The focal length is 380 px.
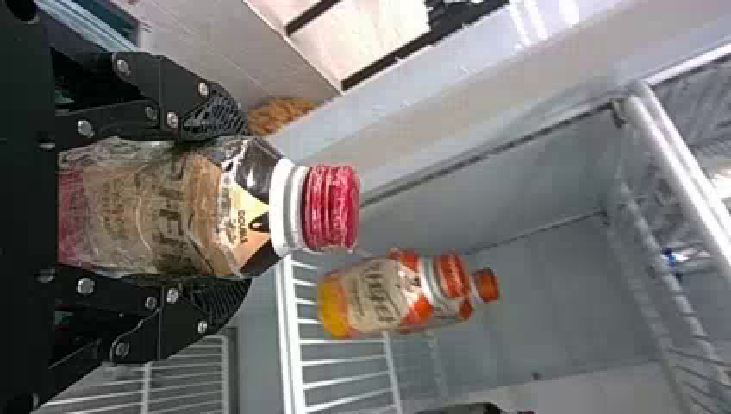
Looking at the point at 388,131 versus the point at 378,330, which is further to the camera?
the point at 378,330

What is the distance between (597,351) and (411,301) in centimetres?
32.9

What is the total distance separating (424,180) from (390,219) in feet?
0.269

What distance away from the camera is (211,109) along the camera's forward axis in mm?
154

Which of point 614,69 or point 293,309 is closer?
point 614,69

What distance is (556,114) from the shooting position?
0.905ft

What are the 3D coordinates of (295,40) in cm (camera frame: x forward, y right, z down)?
(102.6, -20.8, -45.3)

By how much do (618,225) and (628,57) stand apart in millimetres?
277

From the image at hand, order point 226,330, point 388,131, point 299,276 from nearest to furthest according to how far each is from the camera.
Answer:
point 388,131 < point 299,276 < point 226,330

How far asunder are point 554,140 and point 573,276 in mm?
280

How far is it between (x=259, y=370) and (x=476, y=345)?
0.432 metres

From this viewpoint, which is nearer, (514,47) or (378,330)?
(514,47)

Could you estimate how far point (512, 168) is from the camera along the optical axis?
34.0 cm

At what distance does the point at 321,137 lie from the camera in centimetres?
28.1

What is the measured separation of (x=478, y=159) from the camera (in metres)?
0.312

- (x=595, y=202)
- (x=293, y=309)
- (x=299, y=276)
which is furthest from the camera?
(x=595, y=202)

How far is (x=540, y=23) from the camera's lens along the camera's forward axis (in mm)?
218

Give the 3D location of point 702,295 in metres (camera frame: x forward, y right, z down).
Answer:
(0.404, 0.360, 0.098)

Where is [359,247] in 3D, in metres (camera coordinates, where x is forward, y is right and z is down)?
(0.459, -0.015, 0.052)

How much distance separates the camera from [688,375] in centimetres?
40.4

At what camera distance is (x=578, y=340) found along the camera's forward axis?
486 mm

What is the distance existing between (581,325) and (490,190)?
25.9 cm

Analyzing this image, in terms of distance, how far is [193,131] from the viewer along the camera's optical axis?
0.144 metres
